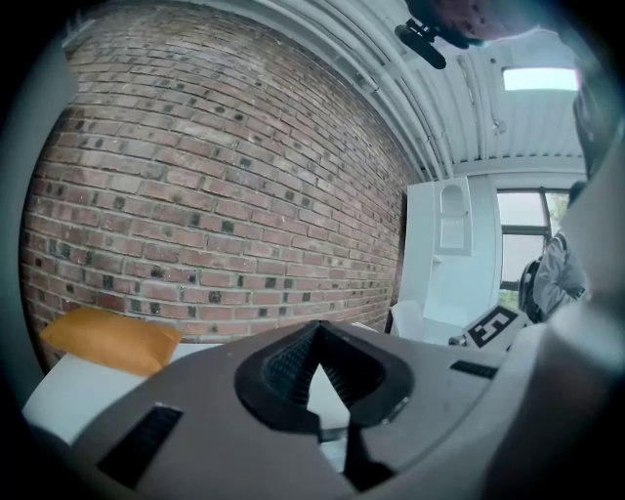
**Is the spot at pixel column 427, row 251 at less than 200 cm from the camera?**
yes

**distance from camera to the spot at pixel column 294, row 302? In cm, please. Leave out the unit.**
61

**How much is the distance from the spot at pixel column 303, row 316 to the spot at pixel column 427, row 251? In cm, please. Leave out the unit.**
109

